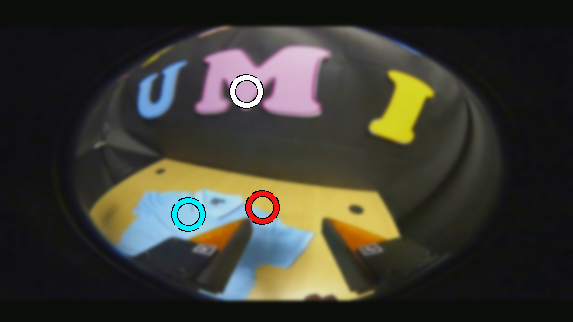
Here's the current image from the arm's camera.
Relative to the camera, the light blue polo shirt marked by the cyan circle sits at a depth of 32.8 centimeters.
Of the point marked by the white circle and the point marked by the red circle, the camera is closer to the point marked by the white circle.
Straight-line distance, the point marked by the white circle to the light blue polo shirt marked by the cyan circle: 45.0 centimeters.
